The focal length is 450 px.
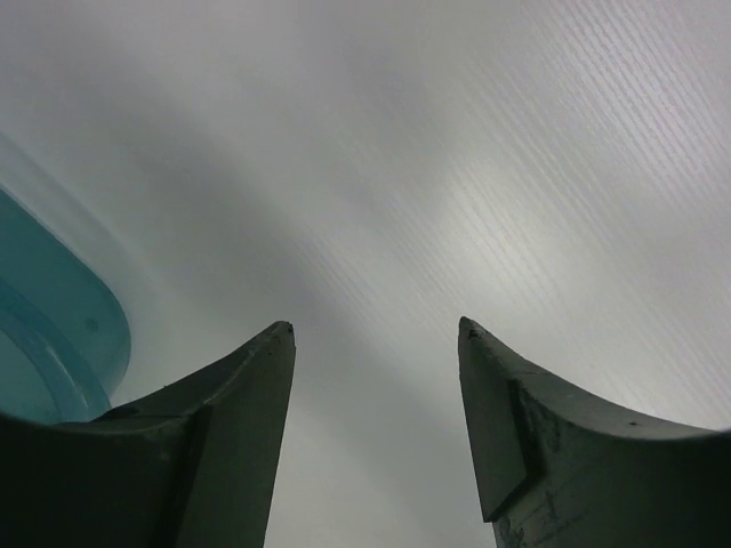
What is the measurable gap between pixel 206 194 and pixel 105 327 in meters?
0.103

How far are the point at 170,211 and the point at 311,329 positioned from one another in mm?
100

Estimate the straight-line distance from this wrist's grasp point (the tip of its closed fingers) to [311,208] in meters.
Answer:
0.105

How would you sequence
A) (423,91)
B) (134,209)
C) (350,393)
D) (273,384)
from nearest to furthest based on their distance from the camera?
(273,384), (423,91), (134,209), (350,393)

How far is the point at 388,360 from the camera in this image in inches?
10.26

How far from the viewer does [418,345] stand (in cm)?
25.6

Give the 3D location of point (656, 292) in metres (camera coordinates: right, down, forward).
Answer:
(0.153, 0.010, 0.237)

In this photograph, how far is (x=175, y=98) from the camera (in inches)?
8.60

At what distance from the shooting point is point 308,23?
20.4cm

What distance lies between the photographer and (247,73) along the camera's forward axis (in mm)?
213

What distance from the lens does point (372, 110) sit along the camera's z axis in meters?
0.215

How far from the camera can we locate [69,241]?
24.7 centimetres

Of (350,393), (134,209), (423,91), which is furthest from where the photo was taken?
(350,393)

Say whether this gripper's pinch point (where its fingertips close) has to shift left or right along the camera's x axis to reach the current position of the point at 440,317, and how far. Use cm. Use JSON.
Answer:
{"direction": "right", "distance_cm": 3.8}

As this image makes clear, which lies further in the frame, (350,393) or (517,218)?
(350,393)

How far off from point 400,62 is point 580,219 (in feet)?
0.391

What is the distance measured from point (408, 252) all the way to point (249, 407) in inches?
6.02

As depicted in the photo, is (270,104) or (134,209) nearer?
(270,104)

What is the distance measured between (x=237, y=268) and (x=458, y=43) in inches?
6.29

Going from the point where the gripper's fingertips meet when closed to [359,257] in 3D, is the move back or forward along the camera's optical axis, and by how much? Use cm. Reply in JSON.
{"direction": "forward", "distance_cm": 9.2}

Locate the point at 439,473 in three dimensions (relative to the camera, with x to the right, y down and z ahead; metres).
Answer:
(0.044, 0.128, 0.287)

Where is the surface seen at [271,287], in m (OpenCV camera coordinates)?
(-0.056, 0.007, 0.249)

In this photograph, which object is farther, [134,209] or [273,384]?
[134,209]

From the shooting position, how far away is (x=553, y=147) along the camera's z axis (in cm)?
21.6

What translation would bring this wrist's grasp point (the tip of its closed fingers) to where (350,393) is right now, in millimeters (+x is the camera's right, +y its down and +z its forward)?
(-14, 53, 121)

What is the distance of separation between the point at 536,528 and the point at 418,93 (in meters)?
0.187

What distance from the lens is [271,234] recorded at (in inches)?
9.42
